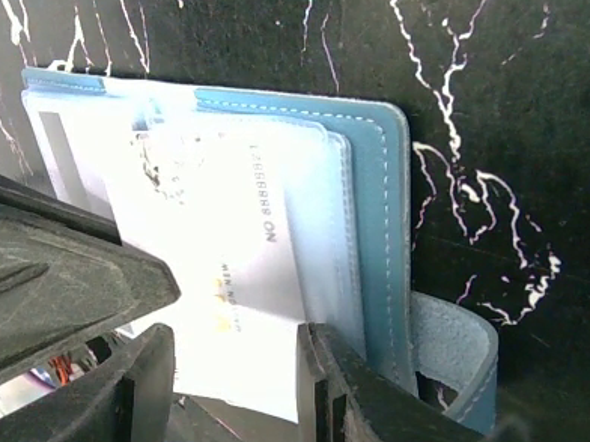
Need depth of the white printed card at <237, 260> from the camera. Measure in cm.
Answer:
15
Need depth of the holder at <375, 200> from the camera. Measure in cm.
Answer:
12
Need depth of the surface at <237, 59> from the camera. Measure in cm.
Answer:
13
